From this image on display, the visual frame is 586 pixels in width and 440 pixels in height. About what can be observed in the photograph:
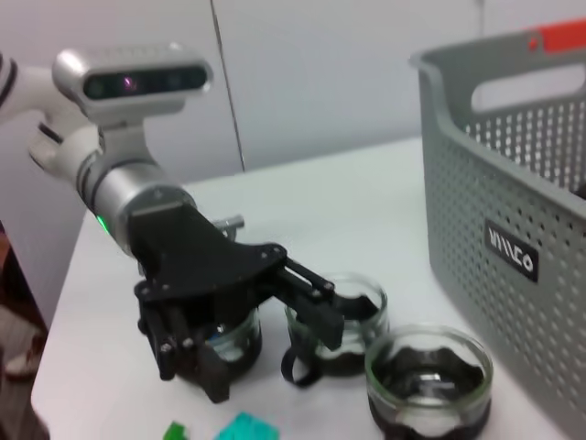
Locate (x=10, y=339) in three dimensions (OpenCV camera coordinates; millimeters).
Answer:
(-947, 382, 1840)

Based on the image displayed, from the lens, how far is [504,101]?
80.3cm

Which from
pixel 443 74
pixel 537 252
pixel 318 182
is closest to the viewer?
pixel 537 252

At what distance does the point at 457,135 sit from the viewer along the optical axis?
370mm

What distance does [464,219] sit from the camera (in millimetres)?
388

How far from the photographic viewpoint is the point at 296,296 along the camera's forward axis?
33.7cm

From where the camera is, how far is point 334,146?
0.851 m

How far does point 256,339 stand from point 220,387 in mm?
126

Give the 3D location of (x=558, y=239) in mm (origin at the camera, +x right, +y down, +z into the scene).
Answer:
(132, 8, 283)

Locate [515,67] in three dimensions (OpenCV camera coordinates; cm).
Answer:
(18.5, -13.3, 47.6)

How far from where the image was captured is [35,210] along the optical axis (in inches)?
33.59

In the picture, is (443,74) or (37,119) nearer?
(443,74)

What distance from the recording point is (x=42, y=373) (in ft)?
1.519

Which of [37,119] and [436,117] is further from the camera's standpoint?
[37,119]

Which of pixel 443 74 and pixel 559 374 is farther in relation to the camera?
pixel 443 74

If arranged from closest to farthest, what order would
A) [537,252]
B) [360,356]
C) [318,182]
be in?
[537,252], [360,356], [318,182]

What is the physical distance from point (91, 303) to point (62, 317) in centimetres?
2.8

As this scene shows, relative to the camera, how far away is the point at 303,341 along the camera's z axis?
0.389 meters

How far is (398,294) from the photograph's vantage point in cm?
48.2

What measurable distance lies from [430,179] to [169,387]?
25.7cm

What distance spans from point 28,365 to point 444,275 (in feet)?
5.008

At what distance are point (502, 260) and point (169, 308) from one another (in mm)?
203

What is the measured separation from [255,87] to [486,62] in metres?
0.398
